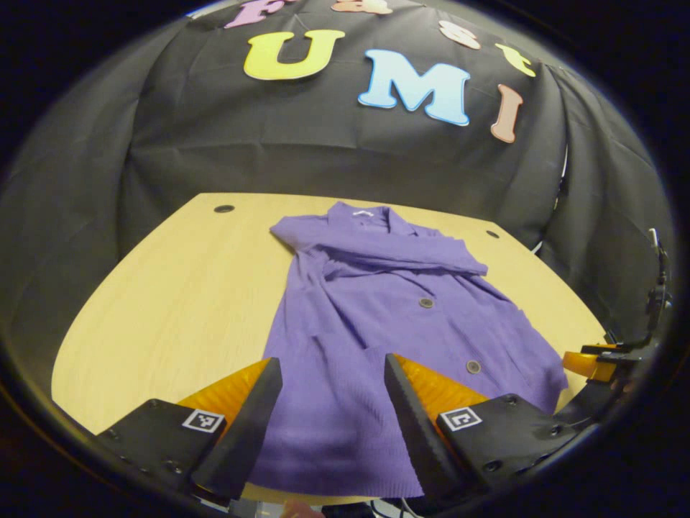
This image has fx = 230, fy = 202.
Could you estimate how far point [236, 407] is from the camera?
I'd estimate 0.075 metres.

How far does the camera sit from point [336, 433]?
About 0.158 metres from the camera.

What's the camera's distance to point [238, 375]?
I'd say 0.106 metres.

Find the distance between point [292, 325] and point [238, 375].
roughly 0.164 metres

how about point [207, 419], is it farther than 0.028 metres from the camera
yes

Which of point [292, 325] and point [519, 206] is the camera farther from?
Point [519, 206], I'd say.

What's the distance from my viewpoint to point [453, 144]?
0.684 metres, roughly.

